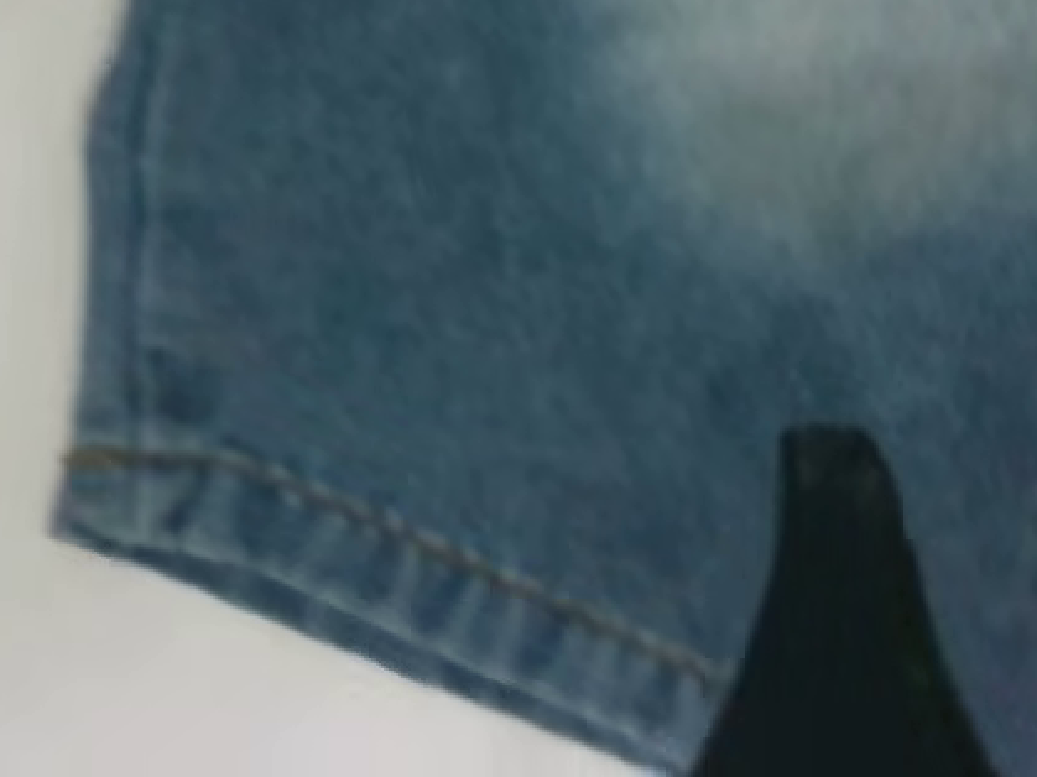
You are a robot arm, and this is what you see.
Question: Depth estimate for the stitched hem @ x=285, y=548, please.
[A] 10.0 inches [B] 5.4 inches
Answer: [A] 10.0 inches

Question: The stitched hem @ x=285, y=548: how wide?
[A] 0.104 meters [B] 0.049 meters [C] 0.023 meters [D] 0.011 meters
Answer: [C] 0.023 meters

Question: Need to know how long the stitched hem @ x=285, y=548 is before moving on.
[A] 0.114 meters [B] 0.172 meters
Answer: [A] 0.114 meters

